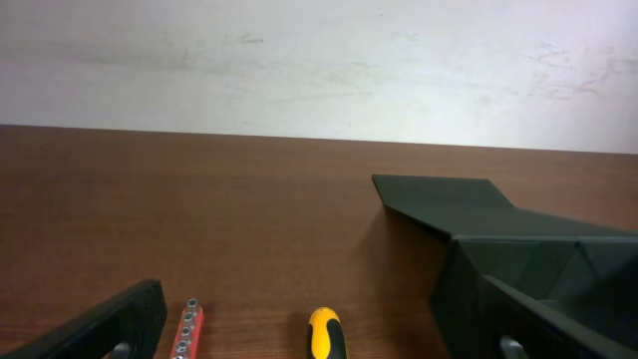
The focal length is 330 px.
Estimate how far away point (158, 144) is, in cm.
55.2
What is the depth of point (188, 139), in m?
0.58
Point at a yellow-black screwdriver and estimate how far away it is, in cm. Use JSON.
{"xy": [326, 340], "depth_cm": 23.5}
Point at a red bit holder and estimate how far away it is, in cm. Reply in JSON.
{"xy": [191, 322], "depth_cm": 25.4}
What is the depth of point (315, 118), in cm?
62.0
